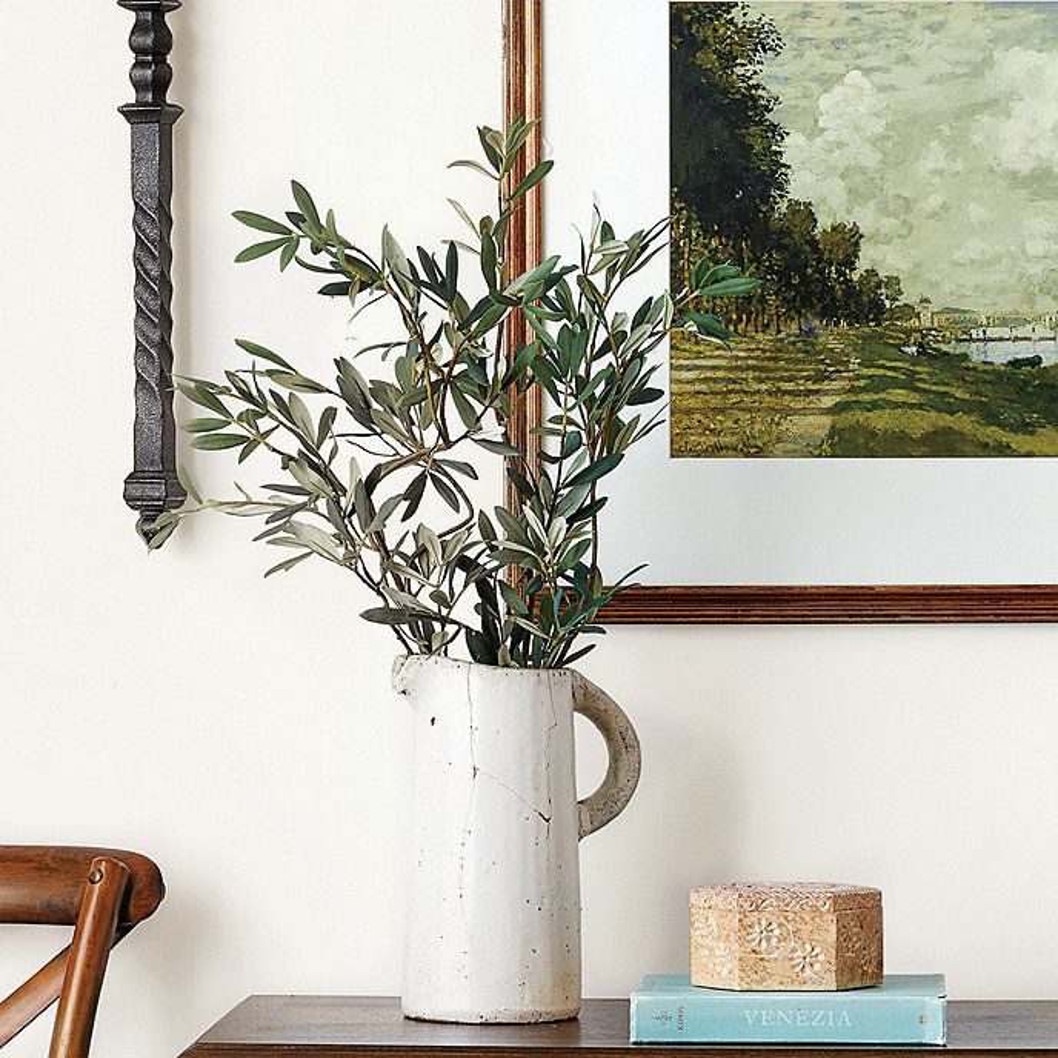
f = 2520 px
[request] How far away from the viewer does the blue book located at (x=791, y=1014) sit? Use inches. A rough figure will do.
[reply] I'd say 83 in.
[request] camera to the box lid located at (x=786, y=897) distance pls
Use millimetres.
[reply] Close to 2143 mm.
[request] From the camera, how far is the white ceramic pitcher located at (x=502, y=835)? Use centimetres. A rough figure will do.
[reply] Around 217 cm.
